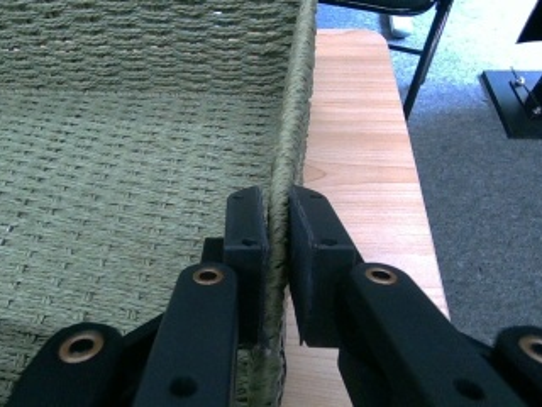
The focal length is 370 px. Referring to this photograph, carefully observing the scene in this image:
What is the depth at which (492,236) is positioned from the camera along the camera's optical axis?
0.972 metres

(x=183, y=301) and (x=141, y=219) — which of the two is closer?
(x=183, y=301)

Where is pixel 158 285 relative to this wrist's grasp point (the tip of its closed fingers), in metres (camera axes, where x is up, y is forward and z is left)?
(-0.041, 0.095, 0.063)

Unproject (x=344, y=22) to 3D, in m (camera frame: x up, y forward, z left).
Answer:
(0.713, 1.482, -0.288)

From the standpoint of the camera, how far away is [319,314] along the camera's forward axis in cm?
8.0

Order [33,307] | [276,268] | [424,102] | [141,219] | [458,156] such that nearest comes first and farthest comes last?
[276,268] < [33,307] < [141,219] < [458,156] < [424,102]

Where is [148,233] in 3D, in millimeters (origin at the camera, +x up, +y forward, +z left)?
(-19, 228, 78)

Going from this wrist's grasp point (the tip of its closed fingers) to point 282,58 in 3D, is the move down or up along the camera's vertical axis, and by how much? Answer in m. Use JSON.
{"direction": "up", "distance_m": 0.112}

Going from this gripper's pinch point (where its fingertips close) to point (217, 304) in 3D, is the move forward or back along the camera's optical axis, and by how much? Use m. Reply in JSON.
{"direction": "back", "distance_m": 0.049}

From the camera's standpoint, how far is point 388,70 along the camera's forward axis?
332mm

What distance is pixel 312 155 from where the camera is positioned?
272mm

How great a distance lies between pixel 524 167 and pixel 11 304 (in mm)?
1256

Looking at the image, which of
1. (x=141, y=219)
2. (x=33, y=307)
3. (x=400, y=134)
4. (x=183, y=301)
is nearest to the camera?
(x=183, y=301)

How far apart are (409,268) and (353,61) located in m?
0.203

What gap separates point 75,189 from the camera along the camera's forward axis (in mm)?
248

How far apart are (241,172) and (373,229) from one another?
0.309ft

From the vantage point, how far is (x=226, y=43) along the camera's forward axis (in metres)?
0.265

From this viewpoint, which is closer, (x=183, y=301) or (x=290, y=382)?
(x=183, y=301)

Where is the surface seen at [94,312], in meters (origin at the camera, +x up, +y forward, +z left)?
(-0.062, 0.198, 0.099)

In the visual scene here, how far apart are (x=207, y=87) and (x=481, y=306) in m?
0.840

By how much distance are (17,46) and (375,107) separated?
0.962 ft

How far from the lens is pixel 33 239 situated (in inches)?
8.83

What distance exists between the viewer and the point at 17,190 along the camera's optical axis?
0.811ft

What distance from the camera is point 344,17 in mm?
1501

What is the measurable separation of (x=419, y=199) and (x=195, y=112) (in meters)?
0.176

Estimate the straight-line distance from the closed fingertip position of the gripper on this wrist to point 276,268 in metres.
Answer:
0.023

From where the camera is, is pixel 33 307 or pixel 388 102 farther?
pixel 388 102
